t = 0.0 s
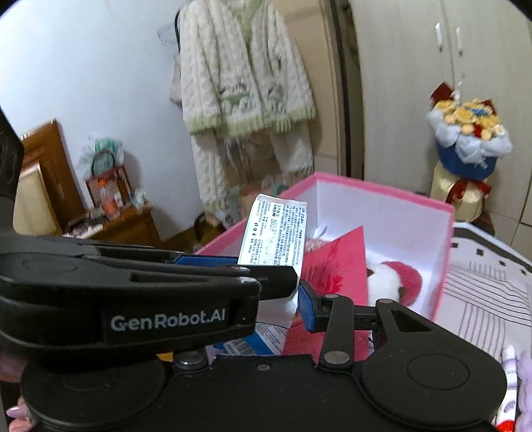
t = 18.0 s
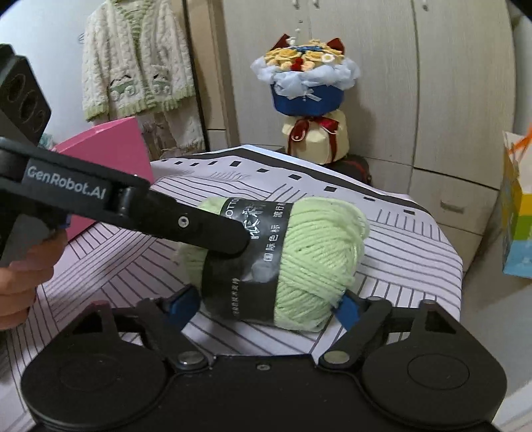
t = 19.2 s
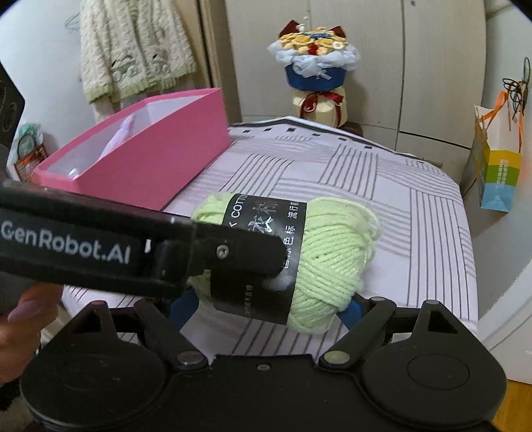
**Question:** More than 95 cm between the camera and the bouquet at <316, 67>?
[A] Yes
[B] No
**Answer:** B

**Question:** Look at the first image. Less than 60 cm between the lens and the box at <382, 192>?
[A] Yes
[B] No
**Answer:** A

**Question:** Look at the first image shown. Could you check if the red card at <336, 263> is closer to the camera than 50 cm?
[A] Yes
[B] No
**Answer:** A

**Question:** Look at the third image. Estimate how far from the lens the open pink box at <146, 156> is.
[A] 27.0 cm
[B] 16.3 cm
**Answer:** A

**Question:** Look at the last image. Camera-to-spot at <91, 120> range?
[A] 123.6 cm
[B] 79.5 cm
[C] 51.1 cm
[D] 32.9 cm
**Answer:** A

